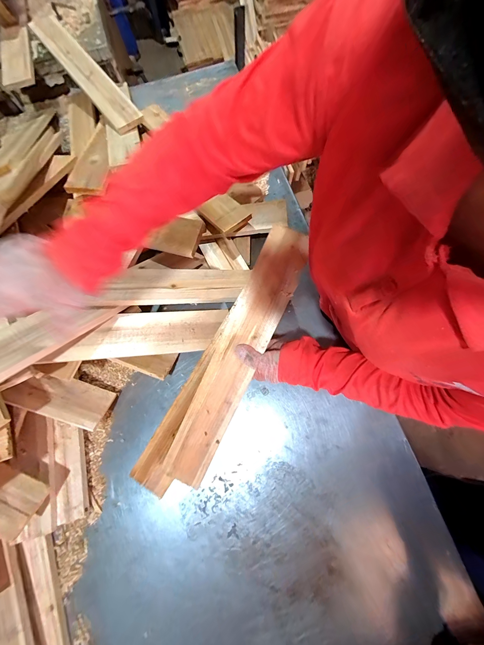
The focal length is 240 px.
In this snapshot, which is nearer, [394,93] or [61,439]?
[394,93]

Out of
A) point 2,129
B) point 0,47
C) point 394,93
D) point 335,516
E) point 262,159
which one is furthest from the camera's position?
point 2,129

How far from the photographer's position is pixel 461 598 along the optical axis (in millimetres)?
439

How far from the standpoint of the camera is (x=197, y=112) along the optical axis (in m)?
0.259

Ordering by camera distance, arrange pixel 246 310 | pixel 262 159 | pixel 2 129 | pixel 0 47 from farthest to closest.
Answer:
pixel 2 129 → pixel 0 47 → pixel 246 310 → pixel 262 159

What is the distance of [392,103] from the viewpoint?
0.159 meters

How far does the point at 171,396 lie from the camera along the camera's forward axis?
52.9 centimetres

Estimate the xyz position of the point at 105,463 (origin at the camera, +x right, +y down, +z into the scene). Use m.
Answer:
(-0.285, 0.294, 0.495)

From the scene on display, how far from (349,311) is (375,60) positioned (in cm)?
19.5

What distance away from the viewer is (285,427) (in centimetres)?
51.0

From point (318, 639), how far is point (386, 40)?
29.53 inches

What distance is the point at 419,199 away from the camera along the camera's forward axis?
0.155 metres

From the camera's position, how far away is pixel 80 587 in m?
0.434

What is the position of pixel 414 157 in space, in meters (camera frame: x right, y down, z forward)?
(0.113, -0.108, 0.155)

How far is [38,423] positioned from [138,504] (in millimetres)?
262

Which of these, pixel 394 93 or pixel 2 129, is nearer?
pixel 394 93

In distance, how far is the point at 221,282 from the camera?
0.491 meters

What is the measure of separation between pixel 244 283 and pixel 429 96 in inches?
14.69

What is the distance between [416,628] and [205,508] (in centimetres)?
41.4

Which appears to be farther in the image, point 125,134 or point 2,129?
point 2,129

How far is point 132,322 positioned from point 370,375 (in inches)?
15.98

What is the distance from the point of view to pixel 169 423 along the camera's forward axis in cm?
44.5

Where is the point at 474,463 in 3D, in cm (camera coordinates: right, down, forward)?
(117.9, 71.8, 120.6)
